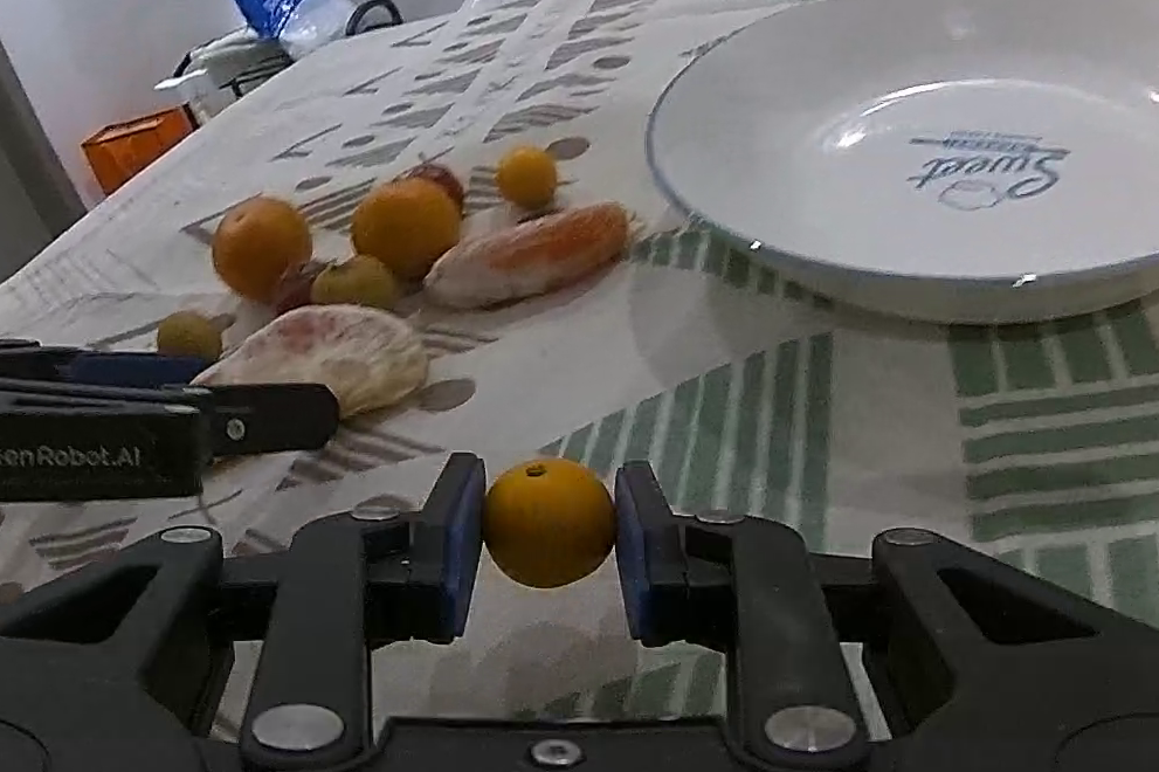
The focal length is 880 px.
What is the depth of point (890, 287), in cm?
18.0
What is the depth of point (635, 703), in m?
0.149
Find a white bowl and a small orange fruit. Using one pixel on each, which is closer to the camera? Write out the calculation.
White bowl: at (975, 146), depth ≈ 26.6 cm
Small orange fruit: at (546, 516), depth ≈ 11.9 cm
Compare the depths: 11.9 < 26.6
Closer to the camera: small orange fruit
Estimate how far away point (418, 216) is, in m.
0.298
